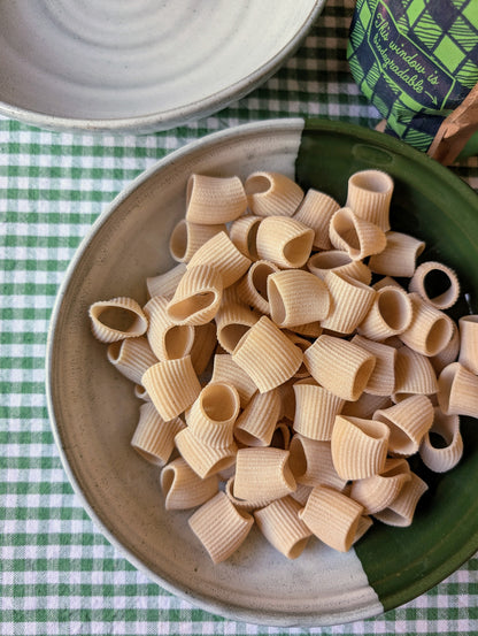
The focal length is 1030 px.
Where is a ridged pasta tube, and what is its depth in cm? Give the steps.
Location: (263, 357)
Edges: (251, 328), (284, 381)
Span in the image = √((284 − 251)² + (381 − 328)²) = 62 px
True span ≈ 2.9 cm
Depth = focal length × true span ÷ span in the image = 1030 × 2.9 ÷ 62 = 48.2 cm
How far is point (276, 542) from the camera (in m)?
0.489
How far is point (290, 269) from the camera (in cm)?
48.7
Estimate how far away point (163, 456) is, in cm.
49.4
